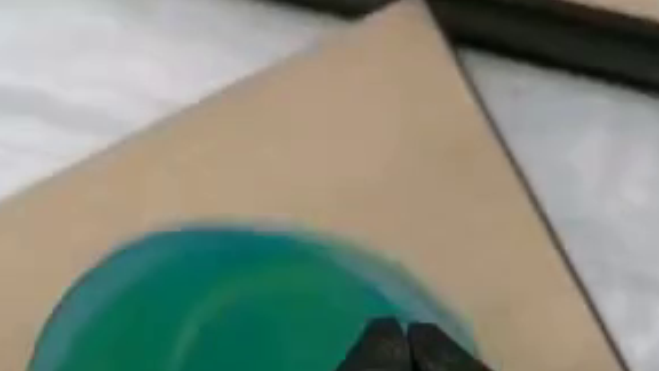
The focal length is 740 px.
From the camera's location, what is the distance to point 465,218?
0.715 feet

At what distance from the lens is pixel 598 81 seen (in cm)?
26.0

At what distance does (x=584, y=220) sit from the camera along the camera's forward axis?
0.250m

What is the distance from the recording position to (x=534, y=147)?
257 mm

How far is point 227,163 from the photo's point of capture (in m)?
0.235

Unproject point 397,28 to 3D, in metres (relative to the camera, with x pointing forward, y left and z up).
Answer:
(0.236, -0.021, 0.049)

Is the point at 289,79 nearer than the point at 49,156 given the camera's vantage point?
Yes

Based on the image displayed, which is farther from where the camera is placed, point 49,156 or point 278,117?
point 49,156

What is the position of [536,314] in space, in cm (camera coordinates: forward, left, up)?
(20.9, -5.9, -3.7)

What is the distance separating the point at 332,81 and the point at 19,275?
11.9cm

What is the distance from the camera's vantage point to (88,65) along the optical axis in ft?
0.980

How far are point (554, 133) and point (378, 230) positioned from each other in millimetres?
79

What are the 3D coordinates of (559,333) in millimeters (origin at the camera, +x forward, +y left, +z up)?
(207, -65, -42)

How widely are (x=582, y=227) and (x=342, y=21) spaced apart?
115mm

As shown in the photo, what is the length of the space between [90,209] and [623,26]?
0.189m

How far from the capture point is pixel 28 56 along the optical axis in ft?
0.996

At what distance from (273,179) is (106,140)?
93 mm

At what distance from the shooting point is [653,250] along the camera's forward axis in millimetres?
245

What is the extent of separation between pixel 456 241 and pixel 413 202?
0.017 m

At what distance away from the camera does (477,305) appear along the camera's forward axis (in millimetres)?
212
